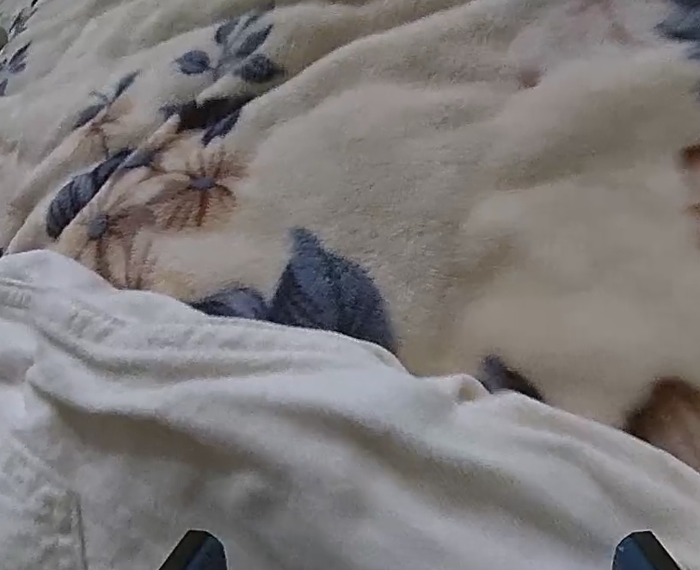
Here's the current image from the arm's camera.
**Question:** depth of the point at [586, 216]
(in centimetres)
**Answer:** 14.3 cm.

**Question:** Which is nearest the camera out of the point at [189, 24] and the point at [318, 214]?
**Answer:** The point at [318, 214].

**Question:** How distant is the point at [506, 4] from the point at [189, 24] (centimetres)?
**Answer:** 16.0 cm.

